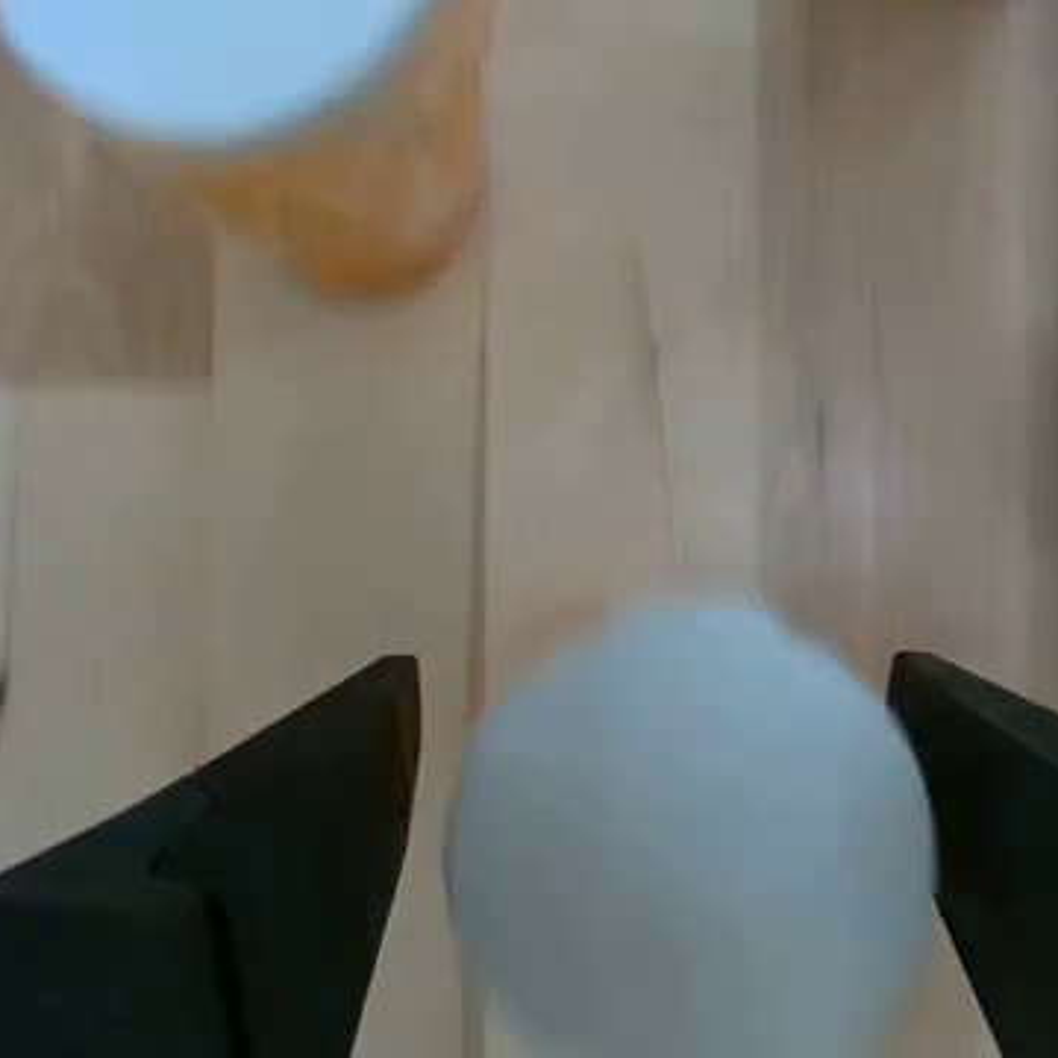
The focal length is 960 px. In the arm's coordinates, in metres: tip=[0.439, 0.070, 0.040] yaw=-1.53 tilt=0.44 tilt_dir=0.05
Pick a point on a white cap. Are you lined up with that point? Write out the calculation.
White cap: pixel (186, 72)
Where the gripper would land: (663, 699)
Error right in the image ≈ -0.044 m
Error up in the image ≈ 0.058 m
Image right, in the arm's axes = (cos(yaw), sin(yaw)) = (cos(-1.53), sin(-1.53)) = (0.041, -0.999)
Image up, in the arm's axes = (-sin(yaw), cos(yaw)) = (0.999, 0.041)
Move = error right · image right + error up · image up = -0.044 · (0.041, -0.999) + 0.058 · (0.999, 0.041) = (0.056, 0.046) m
Target = tip + move = (0.439, 0.070) + (0.056, 0.046) = (0.495, 0.116) m
Distance to move = √(0.056² + 0.046²) = 0.072 m
Lined up (within 0.02 m)? 0.072 ≥ 0.02, so no
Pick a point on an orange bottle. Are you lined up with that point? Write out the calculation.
Orange bottle: pixel (304, 101)
Where the gripper would land: (663, 699)
Error right in the image ≈ -0.034 m
Error up in the image ≈ 0.055 m
Image right, in the arm's axes = (cos(yaw), sin(yaw)) = (cos(-1.53), sin(-1.53)) = (0.041, -0.999)
Image up, in the arm's axes = (-sin(yaw), cos(yaw)) = (0.999, 0.041)
Move = error right · image right + error up · image up = -0.034 · (0.041, -0.999) + 0.055 · (0.999, 0.041) = (0.054, 0.036) m
Target = tip + move = (0.439, 0.070) + (0.054, 0.036) = (0.493, 0.106) m
Distance to move = √(0.054² + 0.036²) = 0.065 m
Lined up (within 0.02 m)? 0.065 ≥ 0.02, so no
